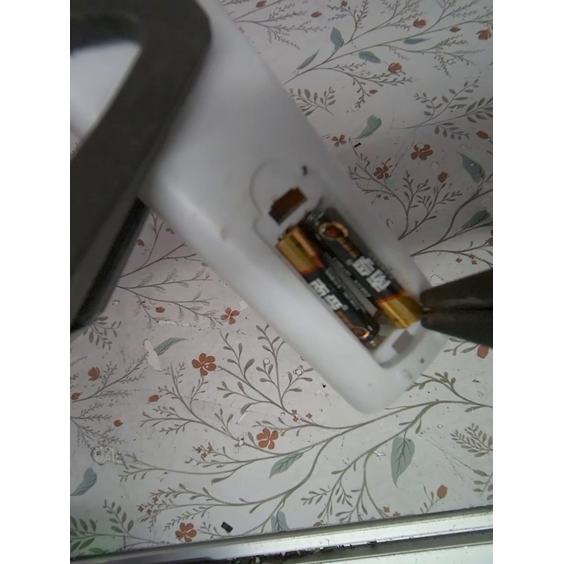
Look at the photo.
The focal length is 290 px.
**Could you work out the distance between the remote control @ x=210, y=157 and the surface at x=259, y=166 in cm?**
1.2 cm

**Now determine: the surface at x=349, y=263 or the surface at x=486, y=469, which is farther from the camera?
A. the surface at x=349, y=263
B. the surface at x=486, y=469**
B

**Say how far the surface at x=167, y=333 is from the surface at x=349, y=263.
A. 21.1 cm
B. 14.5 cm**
A

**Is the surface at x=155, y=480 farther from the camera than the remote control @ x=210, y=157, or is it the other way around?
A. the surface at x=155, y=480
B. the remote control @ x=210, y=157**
A

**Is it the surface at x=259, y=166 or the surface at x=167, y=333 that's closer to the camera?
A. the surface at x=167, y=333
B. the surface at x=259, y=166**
B

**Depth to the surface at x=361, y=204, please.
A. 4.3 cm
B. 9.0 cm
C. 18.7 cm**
B

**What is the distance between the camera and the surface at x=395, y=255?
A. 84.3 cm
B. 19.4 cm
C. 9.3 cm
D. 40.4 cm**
C

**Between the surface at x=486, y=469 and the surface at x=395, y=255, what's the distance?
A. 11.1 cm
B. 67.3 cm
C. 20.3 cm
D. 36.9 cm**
C

